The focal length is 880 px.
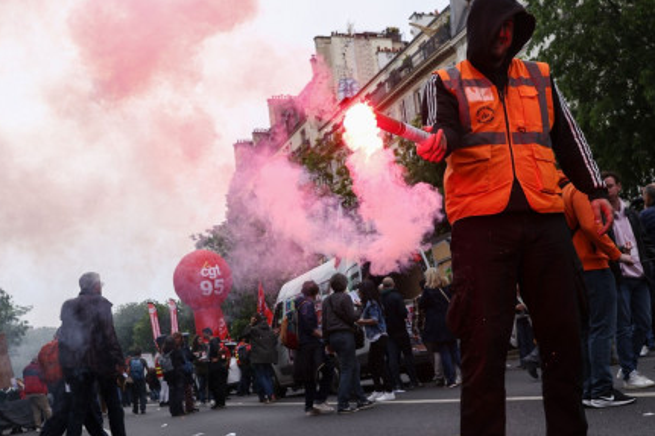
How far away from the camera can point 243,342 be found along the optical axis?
72.4 feet

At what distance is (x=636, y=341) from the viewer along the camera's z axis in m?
8.20

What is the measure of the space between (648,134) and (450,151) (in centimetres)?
2007

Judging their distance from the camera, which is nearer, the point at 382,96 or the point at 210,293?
the point at 210,293

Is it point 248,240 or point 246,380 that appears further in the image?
point 248,240

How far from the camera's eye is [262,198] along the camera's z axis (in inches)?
1169

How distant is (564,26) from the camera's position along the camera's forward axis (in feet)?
74.8

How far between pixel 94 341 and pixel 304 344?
14.1 feet

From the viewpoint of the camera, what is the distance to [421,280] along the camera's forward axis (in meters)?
17.1

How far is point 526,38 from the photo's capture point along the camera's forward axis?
3.89m

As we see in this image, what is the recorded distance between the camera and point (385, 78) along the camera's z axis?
5039 cm

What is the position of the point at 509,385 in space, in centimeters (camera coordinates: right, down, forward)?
(219, 201, 1043)

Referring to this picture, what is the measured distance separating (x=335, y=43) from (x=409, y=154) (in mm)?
23771

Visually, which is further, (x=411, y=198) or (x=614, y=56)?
(x=411, y=198)

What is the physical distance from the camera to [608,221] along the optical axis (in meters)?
3.81

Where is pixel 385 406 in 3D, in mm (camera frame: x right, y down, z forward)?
(718, 2343, 10873)

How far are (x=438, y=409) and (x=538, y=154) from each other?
555cm

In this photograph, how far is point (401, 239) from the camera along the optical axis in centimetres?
1923

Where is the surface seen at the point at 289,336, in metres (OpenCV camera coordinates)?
(-0.56, 1.76, 13.10)

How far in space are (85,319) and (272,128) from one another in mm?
26350

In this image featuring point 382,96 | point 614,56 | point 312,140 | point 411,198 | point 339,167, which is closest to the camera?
point 614,56

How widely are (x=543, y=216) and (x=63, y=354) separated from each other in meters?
6.25

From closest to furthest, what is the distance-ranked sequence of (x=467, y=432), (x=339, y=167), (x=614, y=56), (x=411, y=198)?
(x=467, y=432)
(x=614, y=56)
(x=411, y=198)
(x=339, y=167)
